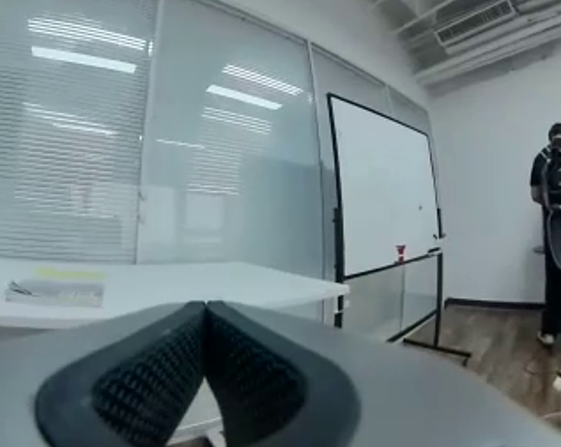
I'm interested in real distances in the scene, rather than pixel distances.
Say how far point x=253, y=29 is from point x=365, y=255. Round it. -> 1.4 m
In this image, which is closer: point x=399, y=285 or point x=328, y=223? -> point x=328, y=223
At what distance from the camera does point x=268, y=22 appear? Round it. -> 1.4 m
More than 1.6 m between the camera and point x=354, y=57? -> yep
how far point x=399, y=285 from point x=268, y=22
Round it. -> 2.2 m
